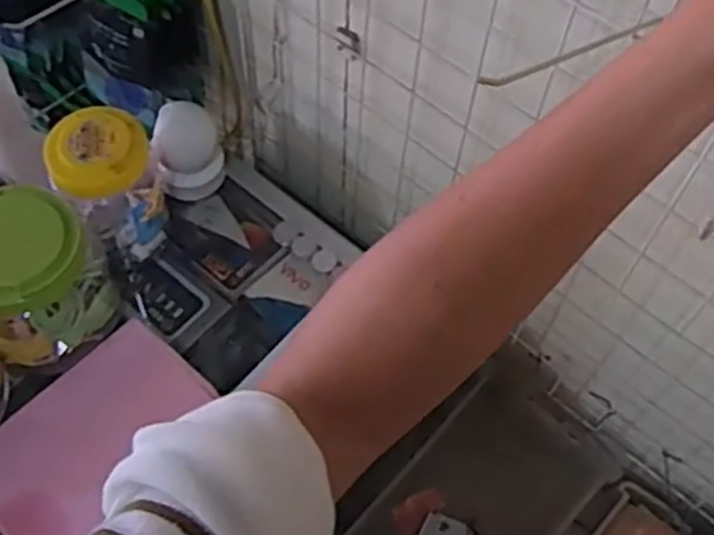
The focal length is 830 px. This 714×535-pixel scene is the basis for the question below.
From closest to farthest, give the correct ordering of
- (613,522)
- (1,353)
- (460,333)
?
(460,333)
(1,353)
(613,522)

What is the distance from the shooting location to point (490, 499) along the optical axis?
96.4 centimetres

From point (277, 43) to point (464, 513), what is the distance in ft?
1.85

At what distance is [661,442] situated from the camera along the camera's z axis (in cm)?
85.3

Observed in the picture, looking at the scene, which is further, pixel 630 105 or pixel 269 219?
pixel 269 219

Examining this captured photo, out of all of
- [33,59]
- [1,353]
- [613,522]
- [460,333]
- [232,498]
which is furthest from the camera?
[33,59]

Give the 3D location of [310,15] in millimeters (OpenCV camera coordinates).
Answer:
(-43, -229, 750)

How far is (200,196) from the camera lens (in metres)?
0.90

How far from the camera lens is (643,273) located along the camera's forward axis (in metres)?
0.69

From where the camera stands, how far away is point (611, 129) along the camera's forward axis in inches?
10.82

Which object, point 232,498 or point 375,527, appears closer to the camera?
point 232,498

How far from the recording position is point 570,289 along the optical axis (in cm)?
78.6

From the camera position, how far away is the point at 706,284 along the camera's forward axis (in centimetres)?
65.2

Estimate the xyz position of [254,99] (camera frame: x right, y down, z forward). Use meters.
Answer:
(-0.117, -0.190, 0.931)

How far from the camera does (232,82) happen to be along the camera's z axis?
0.94m

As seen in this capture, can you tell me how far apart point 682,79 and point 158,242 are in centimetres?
67.1

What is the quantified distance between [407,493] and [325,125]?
434mm

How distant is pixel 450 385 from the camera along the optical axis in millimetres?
334

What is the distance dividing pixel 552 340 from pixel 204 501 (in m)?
0.63

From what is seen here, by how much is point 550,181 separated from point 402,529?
0.76m

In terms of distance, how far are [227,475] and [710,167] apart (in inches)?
16.69

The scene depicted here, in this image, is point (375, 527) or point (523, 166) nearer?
point (523, 166)

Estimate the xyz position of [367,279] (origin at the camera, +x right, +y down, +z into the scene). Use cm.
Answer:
(0.4, 0.5, 31.6)
